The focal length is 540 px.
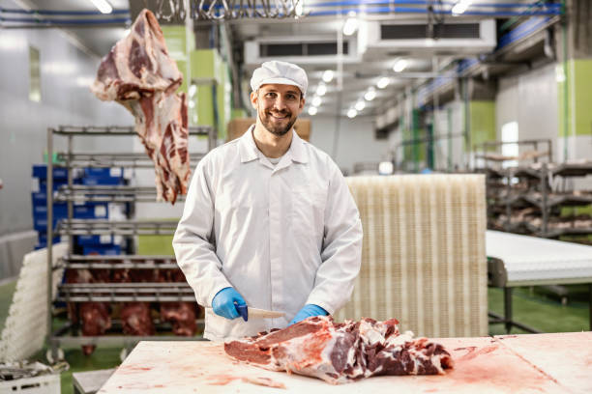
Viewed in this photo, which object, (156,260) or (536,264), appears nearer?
(536,264)

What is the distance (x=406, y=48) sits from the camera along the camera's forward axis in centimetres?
957

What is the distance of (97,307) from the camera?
14.6 ft

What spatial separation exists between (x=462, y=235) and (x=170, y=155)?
1902 millimetres

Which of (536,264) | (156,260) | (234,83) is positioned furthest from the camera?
(234,83)

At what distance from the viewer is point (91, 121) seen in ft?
42.2

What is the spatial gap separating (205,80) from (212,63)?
0.27 meters

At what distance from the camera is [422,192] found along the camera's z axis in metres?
3.24

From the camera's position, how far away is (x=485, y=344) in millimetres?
1806

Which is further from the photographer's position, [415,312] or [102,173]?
[102,173]

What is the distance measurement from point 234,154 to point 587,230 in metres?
6.18

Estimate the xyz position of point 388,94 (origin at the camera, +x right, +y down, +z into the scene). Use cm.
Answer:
(355, -396, 2086)

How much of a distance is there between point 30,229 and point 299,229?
8.50 metres

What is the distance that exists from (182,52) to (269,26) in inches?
229

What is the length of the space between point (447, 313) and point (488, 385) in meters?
1.86

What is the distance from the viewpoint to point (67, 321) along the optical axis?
5625 mm

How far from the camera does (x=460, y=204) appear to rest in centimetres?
324

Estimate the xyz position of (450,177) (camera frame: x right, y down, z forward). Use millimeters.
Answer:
(924, -119, 3248)

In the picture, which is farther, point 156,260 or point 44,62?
point 44,62

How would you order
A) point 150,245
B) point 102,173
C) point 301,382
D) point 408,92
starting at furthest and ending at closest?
point 408,92, point 102,173, point 150,245, point 301,382

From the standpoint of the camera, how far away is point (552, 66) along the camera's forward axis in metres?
11.3

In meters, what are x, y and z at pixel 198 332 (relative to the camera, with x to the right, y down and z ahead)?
(-0.85, 1.19, 4.76)

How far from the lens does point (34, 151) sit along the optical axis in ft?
30.8
